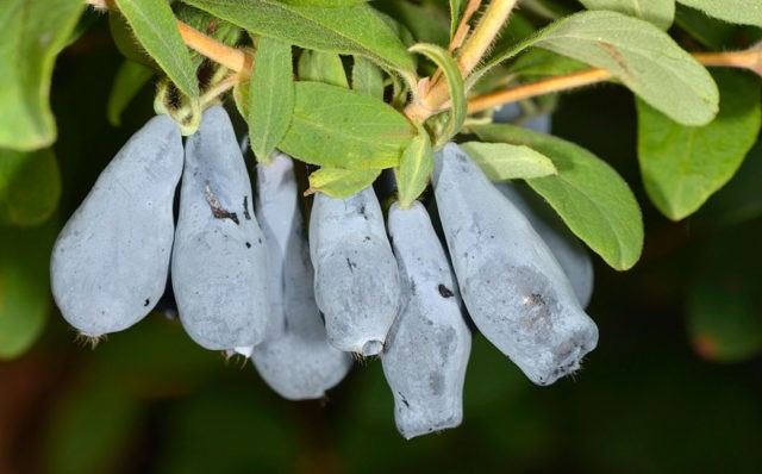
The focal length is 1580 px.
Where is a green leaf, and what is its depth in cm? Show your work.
Pixel: (634, 62)
Endpoints: (548, 26), (717, 98)
Apparent span = sqrt((717 - 548)^2 + (98 - 26)^2) = 184 px
True span: about 1.7 cm
Depth = focal length * true span / apparent span = 1580 * 1.7 / 184 = 14.6 cm
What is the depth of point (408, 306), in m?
0.14
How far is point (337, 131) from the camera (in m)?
0.14
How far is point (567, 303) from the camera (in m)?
0.14
